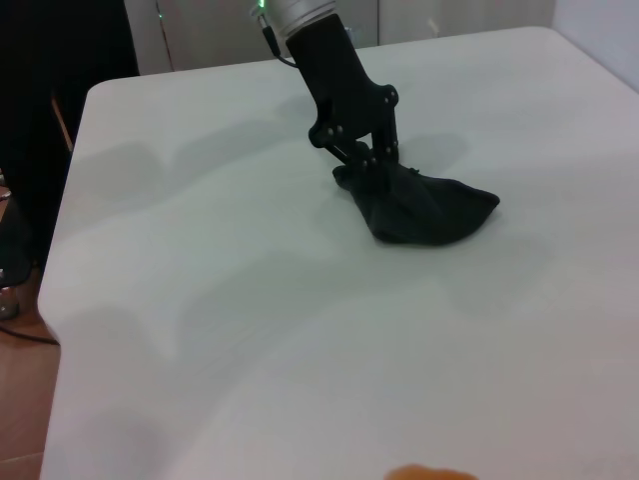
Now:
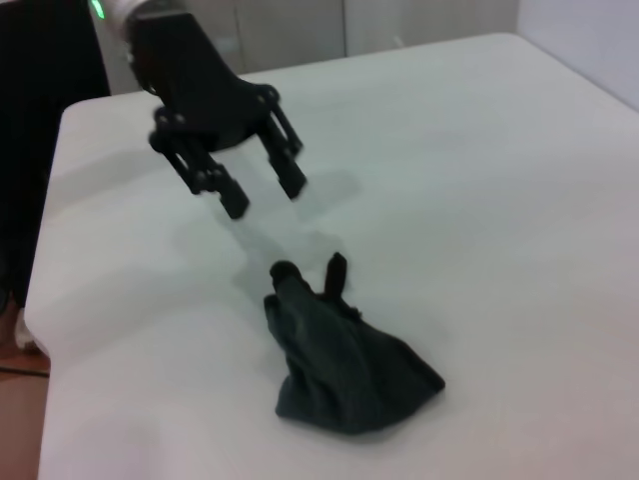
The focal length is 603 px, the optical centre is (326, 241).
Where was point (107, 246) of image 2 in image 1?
[124, 230]
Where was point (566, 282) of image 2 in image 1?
[584, 294]
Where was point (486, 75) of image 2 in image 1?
[517, 72]
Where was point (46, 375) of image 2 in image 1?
hidden
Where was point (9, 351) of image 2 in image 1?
[29, 319]
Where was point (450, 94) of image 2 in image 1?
[479, 90]
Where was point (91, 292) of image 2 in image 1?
[105, 276]
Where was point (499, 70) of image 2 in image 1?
[531, 67]
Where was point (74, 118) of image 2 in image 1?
[99, 97]
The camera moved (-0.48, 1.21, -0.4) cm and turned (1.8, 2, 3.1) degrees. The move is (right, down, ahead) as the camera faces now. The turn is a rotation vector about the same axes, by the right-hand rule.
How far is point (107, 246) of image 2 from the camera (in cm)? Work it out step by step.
Match in image 1: (124, 230)
Lens distortion: small
Without the rotation = (124, 230) rotated by (-1.8, -2, -3.1) degrees = (100, 261)
Disparity in y = 261 - 246 = 15 px
Pixels from centre = 261 - 241 = 20 px
Depth = (focal length × move down - pixels from centre × move ahead) / disparity = (603 × 1.21 - 20 × (-0.4)) / 15 = (729.63 - (-8)) / 15 = 737.63 / 15 = 49.2 cm
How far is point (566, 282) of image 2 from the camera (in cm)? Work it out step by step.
Match in image 1: (584, 294)
Lens distortion: small
Without the rotation = (584, 294) rotated by (-1.8, -2, -3.1) degrees = (563, 299)
Disparity in y = 299 - 282 = 17 px
Pixels from centre = 299 - 241 = 58 px
Depth = (focal length × move down - pixels from centre × move ahead) / disparity = (603 × 1.21 - 58 × (-0.4)) / 17 = (729.63 - (-23.2)) / 17 = 752.83 / 17 = 44.3 cm
